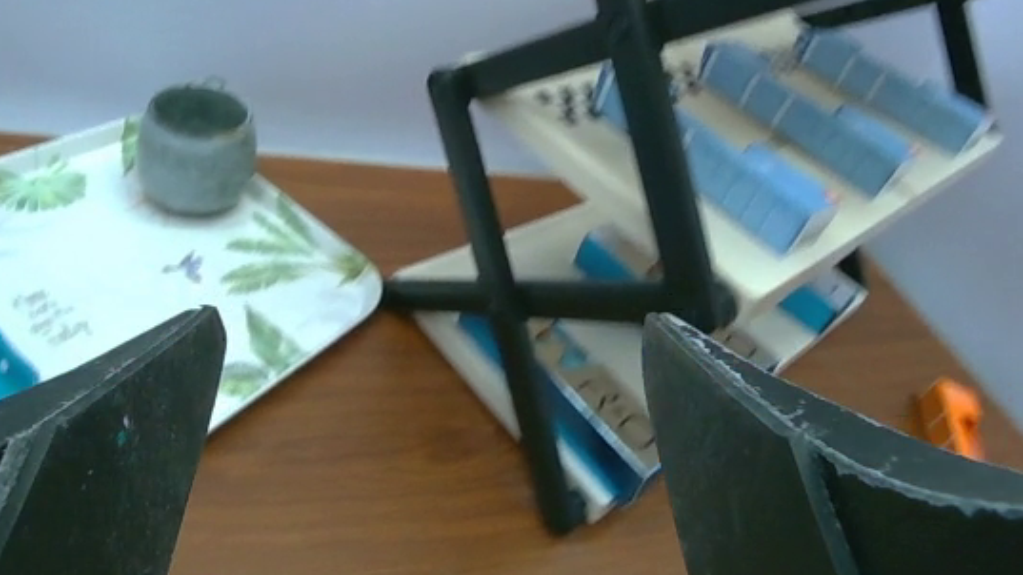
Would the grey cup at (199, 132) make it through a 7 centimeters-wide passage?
Nope.

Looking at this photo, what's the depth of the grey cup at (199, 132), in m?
0.592 meters.

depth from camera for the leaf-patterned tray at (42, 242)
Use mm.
559 millimeters.

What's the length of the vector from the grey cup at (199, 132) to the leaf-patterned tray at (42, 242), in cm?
14.2 centimeters.

